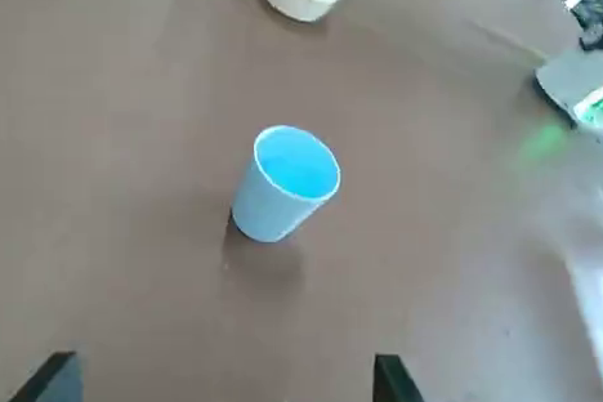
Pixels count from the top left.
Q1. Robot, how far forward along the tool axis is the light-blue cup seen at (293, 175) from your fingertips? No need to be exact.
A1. 0.30 metres

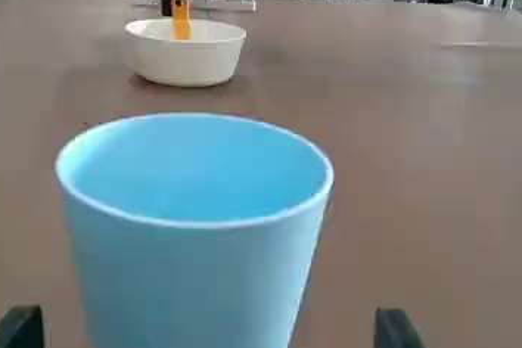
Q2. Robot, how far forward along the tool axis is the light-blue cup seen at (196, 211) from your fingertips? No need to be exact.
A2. 0.05 metres

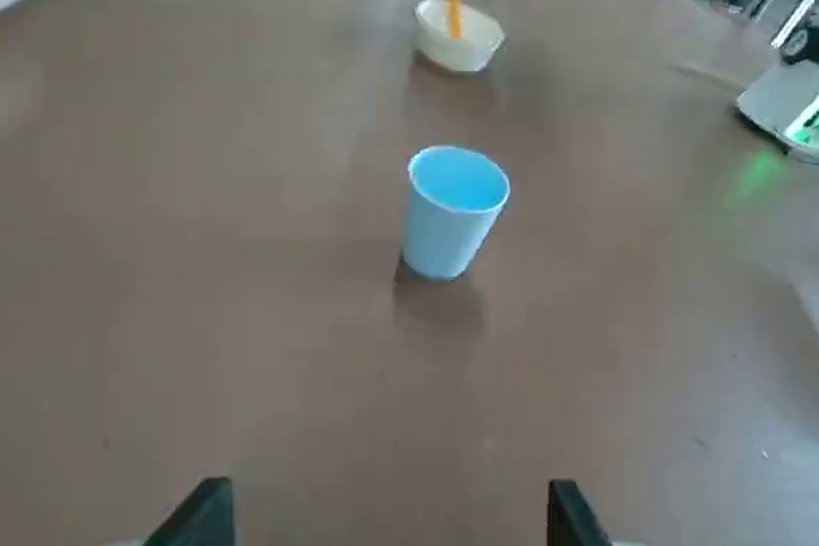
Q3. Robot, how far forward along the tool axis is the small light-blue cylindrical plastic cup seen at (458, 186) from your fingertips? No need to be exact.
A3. 0.30 metres

